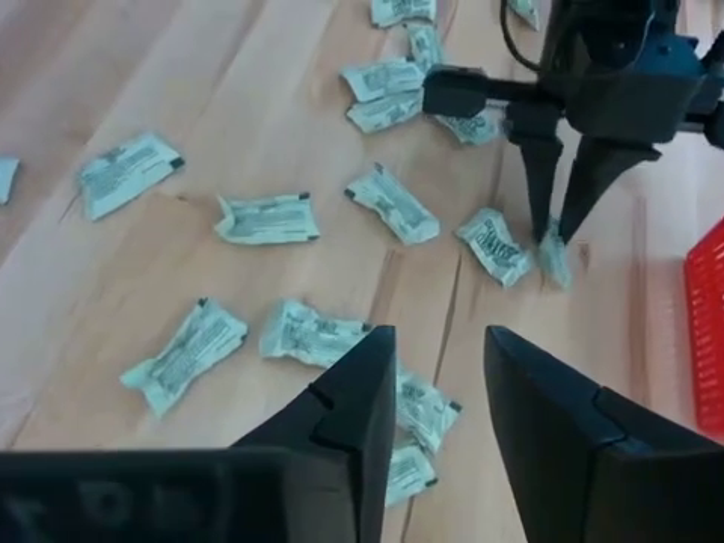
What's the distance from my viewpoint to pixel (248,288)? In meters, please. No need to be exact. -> Depth: 0.27 m.
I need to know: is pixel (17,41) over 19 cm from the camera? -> yes
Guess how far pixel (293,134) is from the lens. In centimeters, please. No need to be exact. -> Pixel (293,134) sits about 31 cm away.
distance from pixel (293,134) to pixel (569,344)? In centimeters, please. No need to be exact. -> Looks like 21 cm.
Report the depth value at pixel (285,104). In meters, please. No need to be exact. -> 0.32 m from the camera.
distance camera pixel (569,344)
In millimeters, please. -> Looks like 286 mm.
